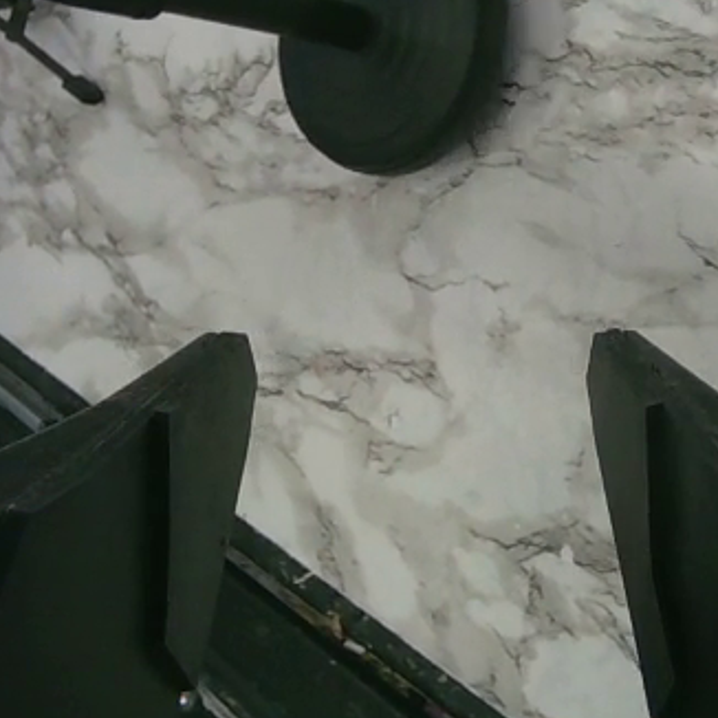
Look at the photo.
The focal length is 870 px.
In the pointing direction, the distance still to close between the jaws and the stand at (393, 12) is 19.4 cm.
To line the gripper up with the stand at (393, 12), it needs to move 1.6 cm to the left.
